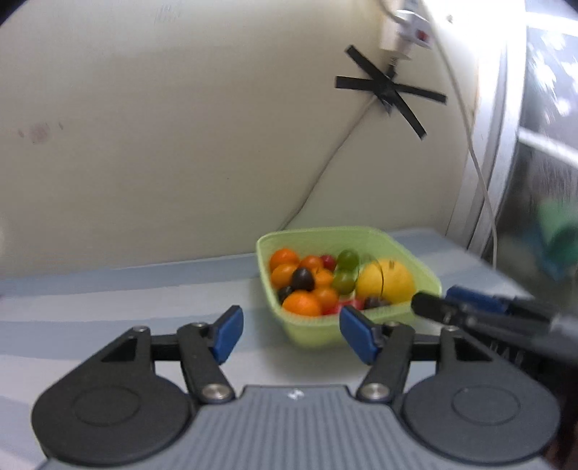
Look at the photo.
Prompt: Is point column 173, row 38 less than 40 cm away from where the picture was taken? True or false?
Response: True

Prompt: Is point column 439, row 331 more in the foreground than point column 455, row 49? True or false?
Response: True

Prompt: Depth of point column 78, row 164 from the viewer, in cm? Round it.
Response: 25

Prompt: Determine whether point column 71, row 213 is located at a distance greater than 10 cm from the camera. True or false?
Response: True

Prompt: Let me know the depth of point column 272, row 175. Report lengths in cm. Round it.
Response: 35

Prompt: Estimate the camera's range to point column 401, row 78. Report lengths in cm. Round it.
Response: 33

